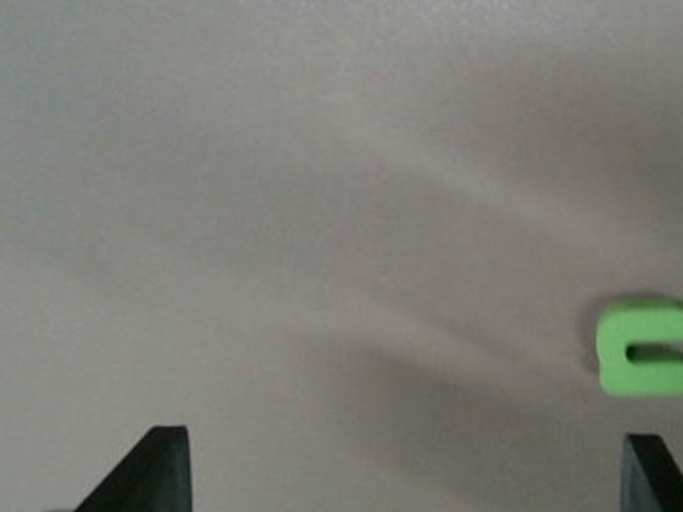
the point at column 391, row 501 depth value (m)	0.23
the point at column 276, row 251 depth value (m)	0.22
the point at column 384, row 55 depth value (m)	0.19
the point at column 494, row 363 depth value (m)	0.20
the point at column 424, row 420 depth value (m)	0.22
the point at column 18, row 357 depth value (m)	0.26
